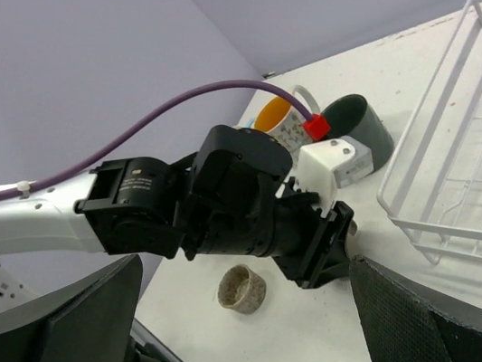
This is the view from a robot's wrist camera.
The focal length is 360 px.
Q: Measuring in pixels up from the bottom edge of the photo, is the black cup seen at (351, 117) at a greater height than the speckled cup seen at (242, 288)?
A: yes
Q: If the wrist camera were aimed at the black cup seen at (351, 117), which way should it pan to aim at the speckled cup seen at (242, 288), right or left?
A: left
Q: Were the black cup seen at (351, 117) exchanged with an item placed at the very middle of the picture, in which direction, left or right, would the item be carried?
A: right
